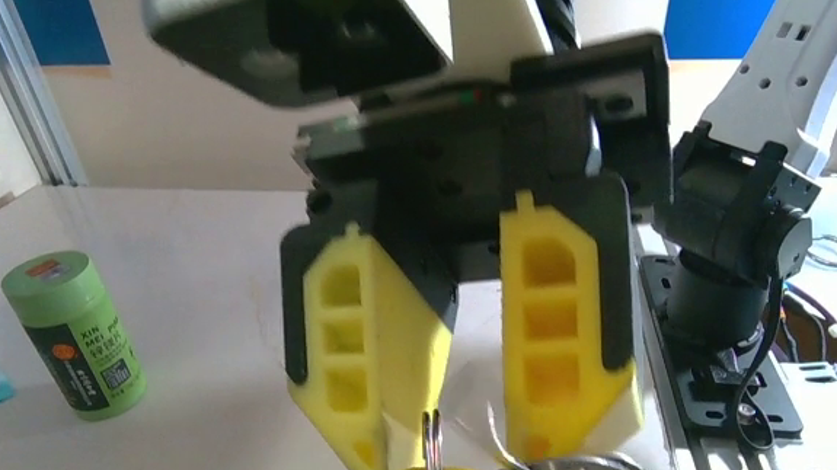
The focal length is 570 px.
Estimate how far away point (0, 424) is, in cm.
38.7
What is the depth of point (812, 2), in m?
0.308
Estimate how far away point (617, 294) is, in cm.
10.9
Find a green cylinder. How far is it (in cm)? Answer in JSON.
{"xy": [56, 291], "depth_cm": 33.1}
